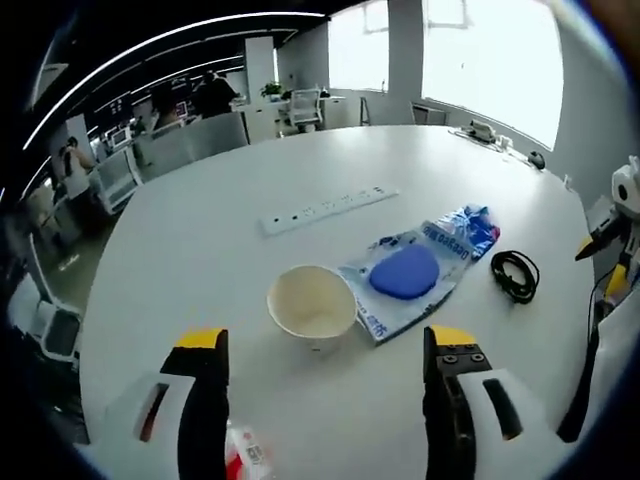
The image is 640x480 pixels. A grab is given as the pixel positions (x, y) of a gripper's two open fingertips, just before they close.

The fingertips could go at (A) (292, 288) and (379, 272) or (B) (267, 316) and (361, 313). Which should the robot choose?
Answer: B

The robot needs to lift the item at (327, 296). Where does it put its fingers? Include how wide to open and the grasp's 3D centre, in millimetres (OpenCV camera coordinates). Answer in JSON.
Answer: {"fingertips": [[267, 326], [360, 313]], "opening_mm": 90, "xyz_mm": [-11, 78, 187]}

